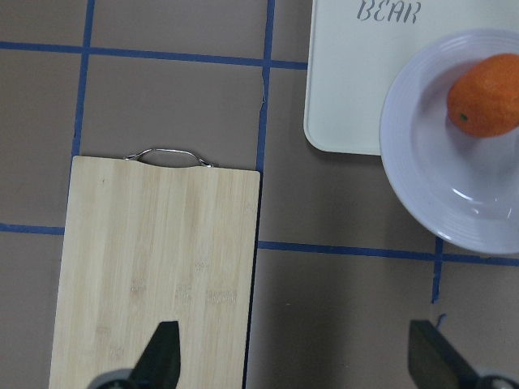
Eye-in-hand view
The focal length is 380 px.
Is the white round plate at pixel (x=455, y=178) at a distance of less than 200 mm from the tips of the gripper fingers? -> No.
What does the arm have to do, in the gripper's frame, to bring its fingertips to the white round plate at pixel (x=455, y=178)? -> Right 192 mm, then up 50 mm, then forward 242 mm.
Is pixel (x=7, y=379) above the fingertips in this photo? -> No.
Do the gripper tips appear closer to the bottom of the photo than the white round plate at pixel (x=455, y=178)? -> Yes.
